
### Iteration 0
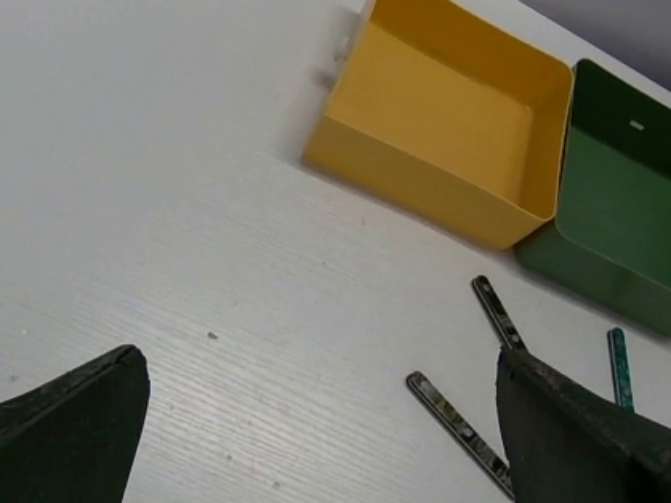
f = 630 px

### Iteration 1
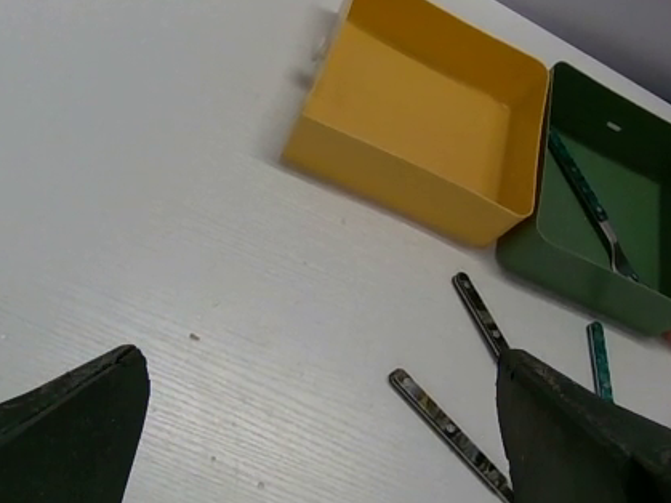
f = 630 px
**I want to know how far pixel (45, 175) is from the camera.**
430 mm

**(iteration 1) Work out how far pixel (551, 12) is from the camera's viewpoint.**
722 mm

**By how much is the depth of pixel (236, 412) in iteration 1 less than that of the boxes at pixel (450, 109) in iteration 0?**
182 mm

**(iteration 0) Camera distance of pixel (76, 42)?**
481 mm

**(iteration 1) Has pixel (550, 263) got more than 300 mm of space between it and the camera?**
yes

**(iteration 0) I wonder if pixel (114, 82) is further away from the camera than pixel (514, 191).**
no

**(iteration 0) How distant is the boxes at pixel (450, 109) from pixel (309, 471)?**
352 mm

